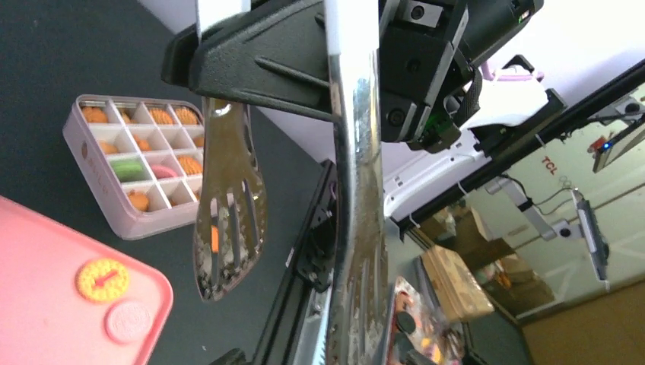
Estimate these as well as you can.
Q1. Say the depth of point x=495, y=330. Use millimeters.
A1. The depth is 2857 millimeters.

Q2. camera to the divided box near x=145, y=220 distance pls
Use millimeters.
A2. I'd estimate 383 millimeters.

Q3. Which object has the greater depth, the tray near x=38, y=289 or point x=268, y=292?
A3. Point x=268, y=292 is further.

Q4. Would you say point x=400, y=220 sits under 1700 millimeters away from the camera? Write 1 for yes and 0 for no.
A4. 1

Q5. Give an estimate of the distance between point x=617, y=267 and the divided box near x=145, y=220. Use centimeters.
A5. Approximately 370 centimeters.

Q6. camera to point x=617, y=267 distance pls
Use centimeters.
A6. About 280 centimeters from the camera.

